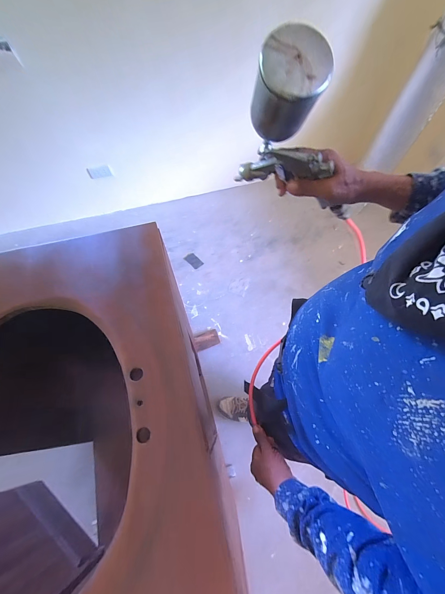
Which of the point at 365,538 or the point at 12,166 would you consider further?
the point at 12,166

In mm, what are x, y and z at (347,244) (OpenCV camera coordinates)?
(917, -384, 1847)

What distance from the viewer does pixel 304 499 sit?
38.4 cm

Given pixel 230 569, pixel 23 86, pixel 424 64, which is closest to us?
pixel 230 569

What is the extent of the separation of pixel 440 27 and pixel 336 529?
2093 millimetres

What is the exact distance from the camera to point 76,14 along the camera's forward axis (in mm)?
801

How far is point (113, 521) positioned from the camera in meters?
1.03

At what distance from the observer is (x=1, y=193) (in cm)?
162.2

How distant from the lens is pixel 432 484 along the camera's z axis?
0.13 metres

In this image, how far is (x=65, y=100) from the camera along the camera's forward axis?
4.009 feet

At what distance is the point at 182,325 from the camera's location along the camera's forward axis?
555 mm

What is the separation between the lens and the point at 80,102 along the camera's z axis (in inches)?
48.69

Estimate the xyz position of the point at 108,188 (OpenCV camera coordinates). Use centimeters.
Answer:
(-81.4, -77.9, 180.1)

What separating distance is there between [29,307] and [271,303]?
1329 millimetres

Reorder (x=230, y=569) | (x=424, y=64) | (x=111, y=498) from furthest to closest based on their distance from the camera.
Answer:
(x=424, y=64)
(x=111, y=498)
(x=230, y=569)

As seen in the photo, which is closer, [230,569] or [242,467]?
[230,569]

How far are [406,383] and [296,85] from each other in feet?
0.99

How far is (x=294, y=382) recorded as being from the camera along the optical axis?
355mm

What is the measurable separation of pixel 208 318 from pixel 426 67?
5.863 ft

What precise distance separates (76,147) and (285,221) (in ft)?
4.72

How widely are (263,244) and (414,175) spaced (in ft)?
4.79

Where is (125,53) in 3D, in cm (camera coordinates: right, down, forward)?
(-35.2, -88.4, 91.6)

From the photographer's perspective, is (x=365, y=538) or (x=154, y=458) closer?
(x=365, y=538)
